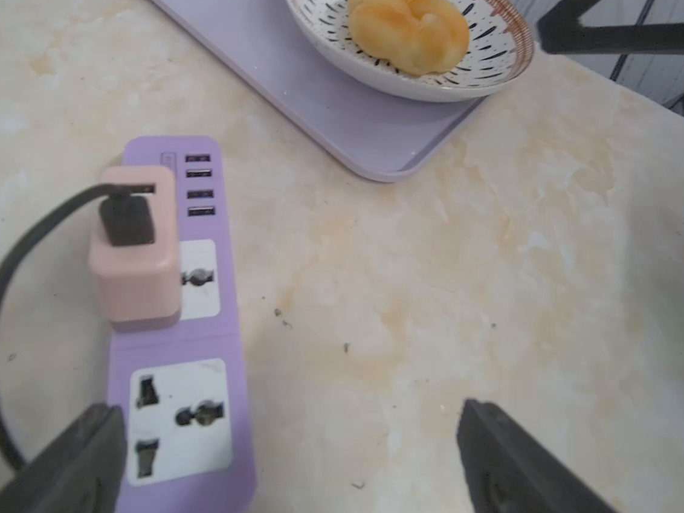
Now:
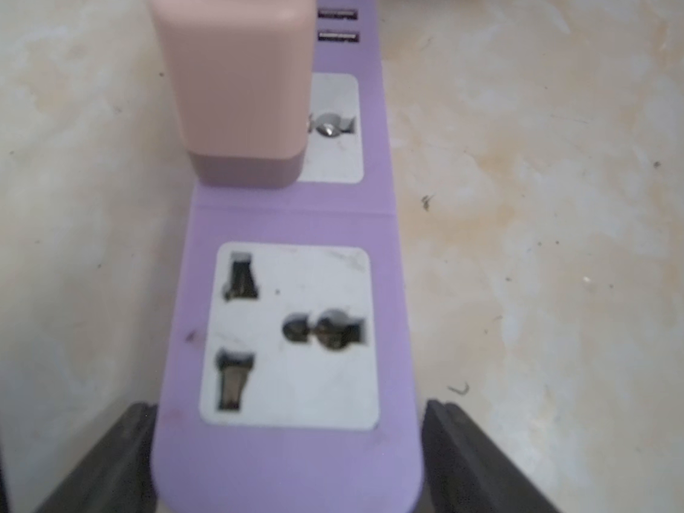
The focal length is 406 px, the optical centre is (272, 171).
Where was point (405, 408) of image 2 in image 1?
moved
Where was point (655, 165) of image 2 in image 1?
[492, 326]
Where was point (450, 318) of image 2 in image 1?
[356, 436]
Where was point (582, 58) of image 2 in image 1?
[454, 241]
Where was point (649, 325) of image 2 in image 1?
hidden
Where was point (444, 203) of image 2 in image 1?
[357, 348]
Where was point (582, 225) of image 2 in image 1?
[443, 368]
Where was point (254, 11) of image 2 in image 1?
moved
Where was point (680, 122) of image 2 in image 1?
[510, 294]
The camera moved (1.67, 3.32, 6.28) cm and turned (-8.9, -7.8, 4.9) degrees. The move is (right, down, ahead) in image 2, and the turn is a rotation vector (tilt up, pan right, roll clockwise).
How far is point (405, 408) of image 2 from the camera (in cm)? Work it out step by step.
Match in image 1: it moved, so can't triangulate
Estimated depth ≈ 7.0 cm
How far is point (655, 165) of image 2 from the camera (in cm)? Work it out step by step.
Match in image 1: (492, 326)
Lens distortion: small, but non-square pixels can throw off triangulation
Estimated depth ≈ 13.6 cm
